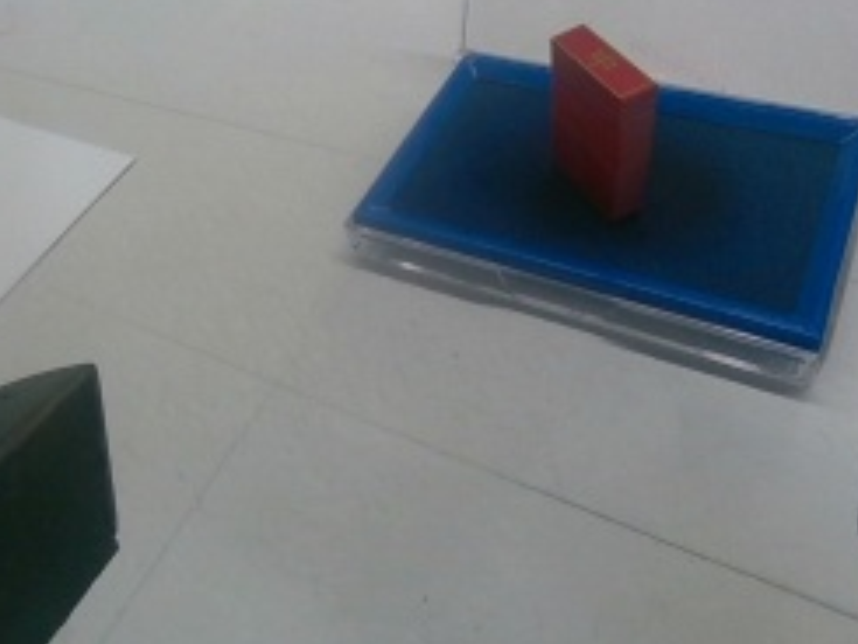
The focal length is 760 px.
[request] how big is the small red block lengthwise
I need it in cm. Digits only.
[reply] 4.5
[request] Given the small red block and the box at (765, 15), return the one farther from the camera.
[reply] box
